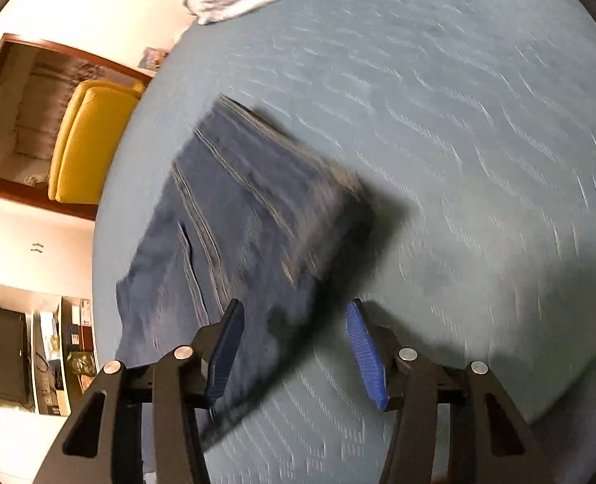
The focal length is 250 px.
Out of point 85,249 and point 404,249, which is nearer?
point 404,249

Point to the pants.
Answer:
(252, 218)

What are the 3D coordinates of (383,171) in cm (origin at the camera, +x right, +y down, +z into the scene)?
(5.5, -4.5, 14.9)

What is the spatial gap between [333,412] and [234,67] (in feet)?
1.459

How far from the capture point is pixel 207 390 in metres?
0.061

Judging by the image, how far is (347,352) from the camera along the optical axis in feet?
0.471

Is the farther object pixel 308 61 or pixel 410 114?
pixel 308 61

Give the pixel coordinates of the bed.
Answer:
(455, 137)

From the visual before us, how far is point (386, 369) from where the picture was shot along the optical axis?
0.226 ft

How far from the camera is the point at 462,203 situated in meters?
0.116

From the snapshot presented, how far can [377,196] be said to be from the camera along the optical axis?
0.489 ft

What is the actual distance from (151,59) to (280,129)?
6.577ft

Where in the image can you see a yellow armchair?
(86, 137)

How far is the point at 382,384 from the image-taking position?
6.5cm

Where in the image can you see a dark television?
[3, 356]

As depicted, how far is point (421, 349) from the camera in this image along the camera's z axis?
4.59 inches

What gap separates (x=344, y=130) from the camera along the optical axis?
6.76 inches

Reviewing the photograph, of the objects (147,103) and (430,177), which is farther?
(147,103)

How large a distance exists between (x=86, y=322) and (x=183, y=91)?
2.011 meters

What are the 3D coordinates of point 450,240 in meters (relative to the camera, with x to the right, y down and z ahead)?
(0.083, -0.001, 0.118)

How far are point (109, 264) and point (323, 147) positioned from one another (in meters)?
0.809
